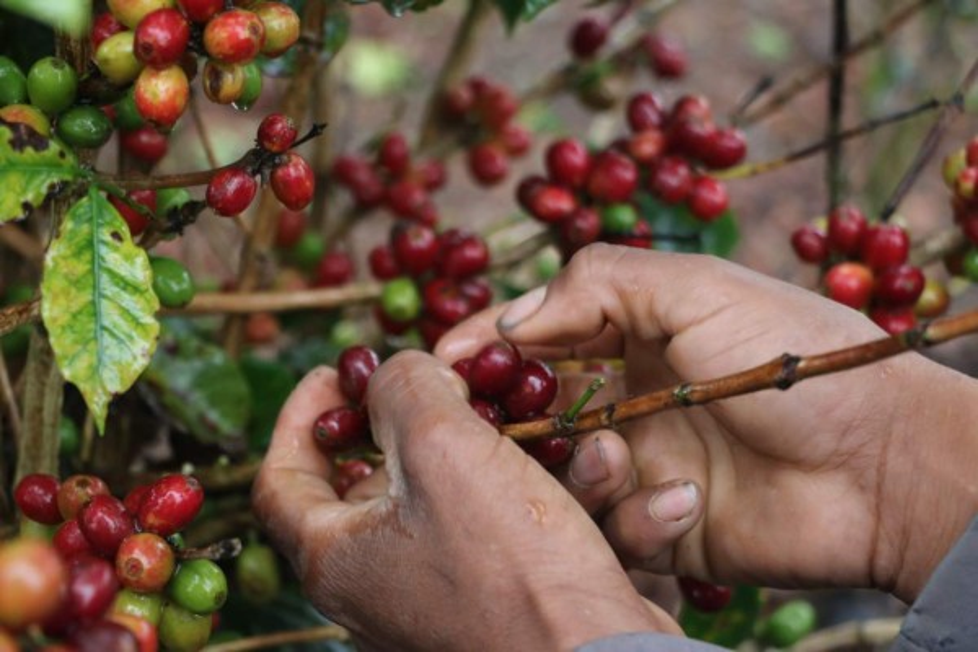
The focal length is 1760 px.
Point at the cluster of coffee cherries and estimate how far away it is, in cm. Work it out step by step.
Location: (631, 171)
Edge pixels: (530, 214), (739, 132)
Apparent size = sqrt((739 - 530)^2 + (214 - 132)^2) = 225 px
Actual size: about 6.5 cm
Distance = focal length * actual size / apparent size = 1760 * 6.5 / 225 = 50.8 cm
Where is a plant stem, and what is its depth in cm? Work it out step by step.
Location: (823, 144)
Edge pixels: (718, 178), (942, 103)
Apparent size = sqrt((942 - 718)^2 + (178 - 103)^2) = 236 px
Actual size: about 7.0 cm
Distance = focal length * actual size / apparent size = 1760 * 7.0 / 236 = 52.2 cm
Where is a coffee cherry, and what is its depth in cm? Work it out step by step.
Location: (170, 504)
Edge pixels: (142, 528), (199, 483)
Apparent size = sqrt((199 - 142)^2 + (528 - 483)^2) = 73 px
Actual size: about 1.6 cm
Distance = focal length * actual size / apparent size = 1760 * 1.6 / 73 = 38.6 cm
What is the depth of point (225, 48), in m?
0.370
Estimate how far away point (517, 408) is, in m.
0.413
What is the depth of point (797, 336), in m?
0.413
